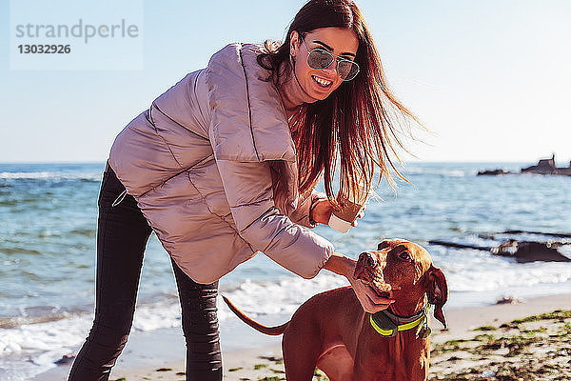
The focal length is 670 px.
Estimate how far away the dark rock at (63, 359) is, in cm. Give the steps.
Opposite edges: (53, 362), (75, 357)
True size ≈ 16.6 cm
Size in the image = sqrt((75 - 53)^2 + (362 - 357)^2) = 23 px
Distance = focal length * true size / size in the image = 670 * 16.6 / 23 = 483.6 cm
